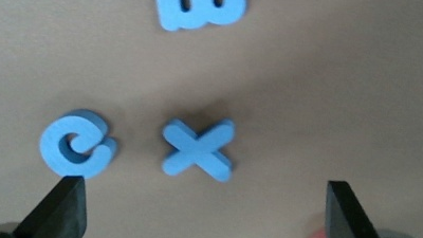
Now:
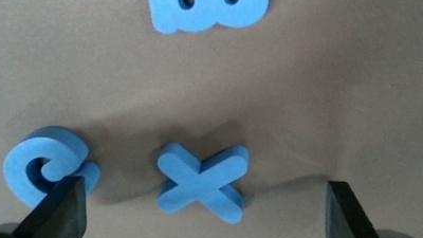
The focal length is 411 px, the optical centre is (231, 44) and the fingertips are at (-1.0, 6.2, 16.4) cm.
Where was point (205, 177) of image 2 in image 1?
[200, 143]
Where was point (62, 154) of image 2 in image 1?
[88, 130]
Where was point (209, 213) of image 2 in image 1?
[204, 173]
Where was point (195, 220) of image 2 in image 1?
[192, 181]
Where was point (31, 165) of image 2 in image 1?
[62, 140]
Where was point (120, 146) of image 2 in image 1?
[133, 121]
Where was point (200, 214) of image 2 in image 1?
[197, 175]
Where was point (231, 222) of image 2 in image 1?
[222, 181]
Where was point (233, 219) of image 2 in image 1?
[223, 178]
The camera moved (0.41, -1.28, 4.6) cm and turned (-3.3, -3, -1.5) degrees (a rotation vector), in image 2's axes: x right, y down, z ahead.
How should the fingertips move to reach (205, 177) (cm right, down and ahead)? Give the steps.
In image 1: (200, 143)
Lens distortion: small
Corrected for the turn = (200, 143) rotated by (3.3, 3, 1.5) degrees = (220, 117)
Parallax in y = 117 − 177 = -60 px
Pixels from centre = 117 − 44 = 73 px
Depth = (focal length × move down − pixels from centre × move ahead) ÷ parallax = (411 × (-1.28) − 73 × 4.6) ÷ (-60) = (-526.08 − 335.8) ÷ (-60) = -861.88 ÷ (-60) = 14.4 cm
Right of the camera = (x − centre x) × depth ÷ focal length = (205 − 231) × 14.4 ÷ 411 = -0.9 cm
Down from the camera = (y − centre y) × depth ÷ focal length = (177 − 44) × 14.4 ÷ 411 = 4.7 cm
From the fingertips = (right, down, depth) − fingertips = (-0.9, 4.7, 14.4) − (-1.0, 6.2, 16.4) = (0.1, -1.5, -2.0) cm
Between the fingers? maybe
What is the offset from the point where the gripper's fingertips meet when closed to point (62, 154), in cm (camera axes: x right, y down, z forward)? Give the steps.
In image 1: (88, 130)
Lens distortion: small
Corrected for the turn = (88, 130) rotated by (3.3, 3, 1.5) degrees = (111, 101)
Parallax in y = 101 − 154 = -53 px
Pixels from centre = 101 − 44 = 57 px
Depth = (focal length × move down − pixels from centre × move ahead) ÷ parallax = (411 × (-1.28) − 57 × 4.6) ÷ (-53) = (-526.08 − 262.2) ÷ (-53) = -788.28 ÷ (-53) = 14.9 cm
Right of the camera = (x − centre x) × depth ÷ focal length = (62 − 231) × 14.9 ÷ 411 = -6.1 cm
Down from the camera = (y − centre y) × depth ÷ focal length = (154 − 44) × 14.9 ÷ 411 = 4.0 cm
From the fingertips = (right, down, depth) − fingertips = (-6.1, 4.0, 14.9) − (-1.0, 6.2, 16.4) = (-5.1, -2.2, -1.5) cm
Between the fingers? no
